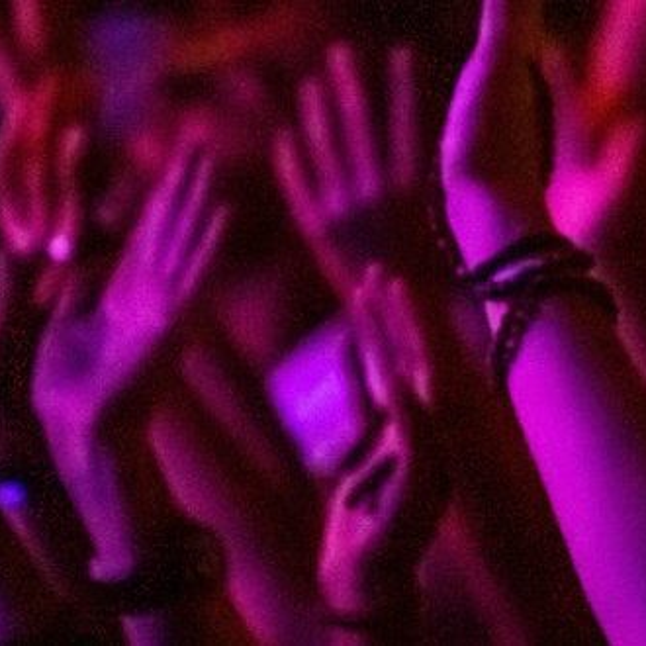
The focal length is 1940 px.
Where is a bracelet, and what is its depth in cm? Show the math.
Position in the image: (167, 574)
Opposite edges: (102, 605), (220, 545)
Size in pixels = √((220 - 102)² + (605 - 545)²) = 132 px
Actual size ≈ 6.5 cm
Distance from the camera = focal length · actual size / size in pixels = 1940 · 6.5 / 132 = 95.5 cm
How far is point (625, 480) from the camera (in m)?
0.77
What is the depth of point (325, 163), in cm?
102.6
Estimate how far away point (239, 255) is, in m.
1.07
